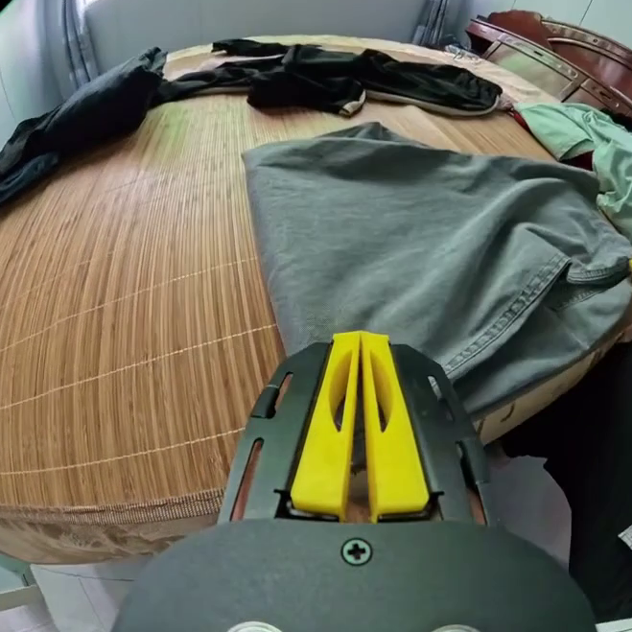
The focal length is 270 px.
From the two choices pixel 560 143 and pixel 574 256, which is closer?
pixel 574 256

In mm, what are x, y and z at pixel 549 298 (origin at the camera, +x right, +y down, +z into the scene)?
(261, -26, 234)

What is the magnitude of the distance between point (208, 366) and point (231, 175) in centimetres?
27.2

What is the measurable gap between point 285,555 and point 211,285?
249 mm

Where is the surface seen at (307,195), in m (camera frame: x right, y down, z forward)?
(-0.012, -0.136, 0.292)

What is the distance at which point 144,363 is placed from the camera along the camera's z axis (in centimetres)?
22.0

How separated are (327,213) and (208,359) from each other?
7.40 inches

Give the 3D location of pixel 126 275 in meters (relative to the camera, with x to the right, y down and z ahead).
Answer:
(-0.216, -0.049, 0.268)

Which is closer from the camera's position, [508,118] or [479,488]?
[479,488]

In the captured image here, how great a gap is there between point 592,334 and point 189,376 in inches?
17.22

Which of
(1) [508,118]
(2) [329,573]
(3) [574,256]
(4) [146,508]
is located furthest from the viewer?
(1) [508,118]

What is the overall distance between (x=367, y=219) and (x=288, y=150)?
0.464 feet

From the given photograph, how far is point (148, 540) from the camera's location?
0.18 m

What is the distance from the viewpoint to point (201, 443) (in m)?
0.19

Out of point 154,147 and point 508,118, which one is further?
point 508,118

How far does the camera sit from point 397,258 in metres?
0.27

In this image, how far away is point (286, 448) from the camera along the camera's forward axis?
7.2 cm

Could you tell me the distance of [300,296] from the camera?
0.22 meters

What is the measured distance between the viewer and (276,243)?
24.9 centimetres

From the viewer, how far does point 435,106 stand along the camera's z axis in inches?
20.76

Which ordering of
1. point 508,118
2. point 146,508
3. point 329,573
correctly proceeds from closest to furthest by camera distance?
point 329,573 < point 146,508 < point 508,118

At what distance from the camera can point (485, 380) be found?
0.20 m

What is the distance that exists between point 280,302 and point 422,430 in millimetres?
169
